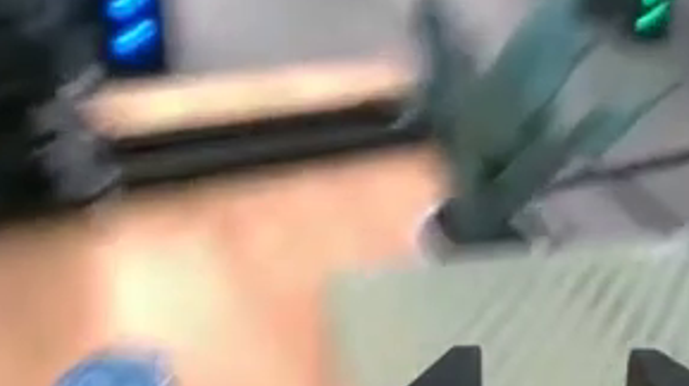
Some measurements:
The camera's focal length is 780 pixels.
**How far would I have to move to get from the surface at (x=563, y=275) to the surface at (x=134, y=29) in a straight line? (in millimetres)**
~2502 mm

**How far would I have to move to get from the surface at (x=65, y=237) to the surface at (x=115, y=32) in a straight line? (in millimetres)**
~2197 mm

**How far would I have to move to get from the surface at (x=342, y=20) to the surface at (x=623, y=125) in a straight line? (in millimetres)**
~2886 mm

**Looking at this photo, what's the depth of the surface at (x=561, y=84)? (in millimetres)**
~461 mm

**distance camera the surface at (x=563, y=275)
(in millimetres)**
~389 mm

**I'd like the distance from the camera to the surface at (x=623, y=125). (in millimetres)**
~455 mm

